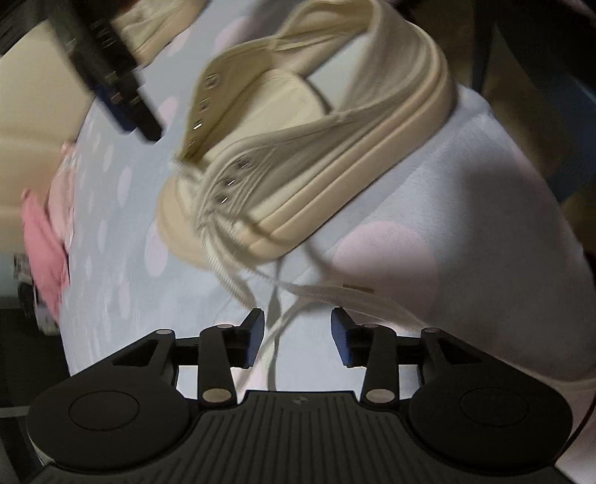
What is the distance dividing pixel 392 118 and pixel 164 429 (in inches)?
5.95

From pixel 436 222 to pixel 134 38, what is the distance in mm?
590

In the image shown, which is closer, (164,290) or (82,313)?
(164,290)

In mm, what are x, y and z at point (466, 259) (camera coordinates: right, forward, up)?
(91, 133, -5)

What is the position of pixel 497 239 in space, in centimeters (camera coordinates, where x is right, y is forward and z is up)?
(10.7, 12.3, 0.6)

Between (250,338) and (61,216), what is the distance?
1075 mm

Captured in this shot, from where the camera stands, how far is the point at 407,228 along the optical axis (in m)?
0.153

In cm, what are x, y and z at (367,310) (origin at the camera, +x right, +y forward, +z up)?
(3.9, 15.5, -3.5)

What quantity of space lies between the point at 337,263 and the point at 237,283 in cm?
6.6

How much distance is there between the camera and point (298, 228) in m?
0.170

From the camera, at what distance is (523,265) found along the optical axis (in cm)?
11.4

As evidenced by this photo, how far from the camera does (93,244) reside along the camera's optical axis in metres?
0.518

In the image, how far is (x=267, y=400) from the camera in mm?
58

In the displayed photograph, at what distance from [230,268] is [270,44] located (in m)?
0.149

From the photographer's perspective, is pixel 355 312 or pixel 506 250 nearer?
pixel 506 250

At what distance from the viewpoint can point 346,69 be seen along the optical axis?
0.479ft

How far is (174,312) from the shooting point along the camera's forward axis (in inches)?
11.18

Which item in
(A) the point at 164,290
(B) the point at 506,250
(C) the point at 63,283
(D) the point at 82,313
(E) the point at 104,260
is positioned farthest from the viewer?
(C) the point at 63,283

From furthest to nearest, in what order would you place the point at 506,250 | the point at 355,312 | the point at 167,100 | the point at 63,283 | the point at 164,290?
1. the point at 63,283
2. the point at 167,100
3. the point at 164,290
4. the point at 355,312
5. the point at 506,250

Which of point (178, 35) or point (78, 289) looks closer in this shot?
point (178, 35)

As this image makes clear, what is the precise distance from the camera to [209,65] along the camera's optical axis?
0.139 m

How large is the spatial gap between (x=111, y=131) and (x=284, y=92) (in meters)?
0.564

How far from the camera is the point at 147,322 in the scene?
32.7cm
